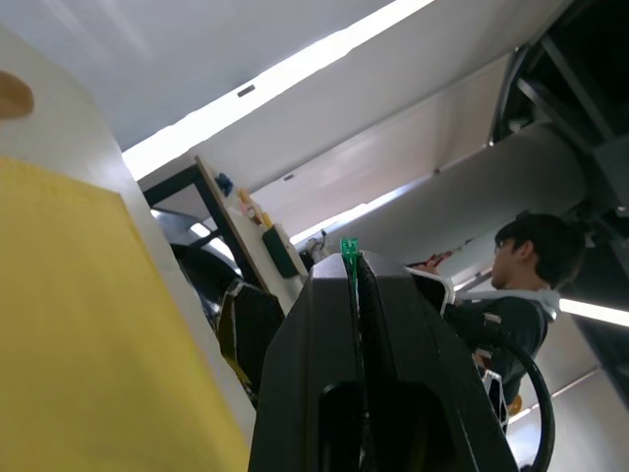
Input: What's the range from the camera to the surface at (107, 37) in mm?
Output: 901
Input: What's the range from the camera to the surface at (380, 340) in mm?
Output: 65
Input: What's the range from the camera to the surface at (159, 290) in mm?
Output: 537
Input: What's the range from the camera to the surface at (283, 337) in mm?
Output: 68
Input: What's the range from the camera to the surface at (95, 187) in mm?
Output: 529
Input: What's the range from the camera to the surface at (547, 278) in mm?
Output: 1046
